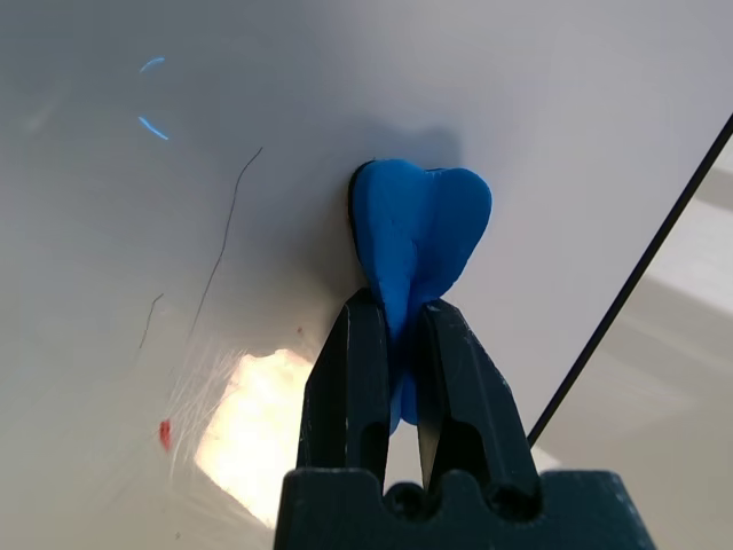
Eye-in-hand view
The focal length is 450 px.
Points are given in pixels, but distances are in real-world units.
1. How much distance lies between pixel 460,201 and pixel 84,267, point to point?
9.4 cm
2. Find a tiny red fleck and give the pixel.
164,433
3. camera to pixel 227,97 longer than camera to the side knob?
I can't find the side knob in this picture.
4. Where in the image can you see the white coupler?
I don't see the white coupler anywhere in the frame.
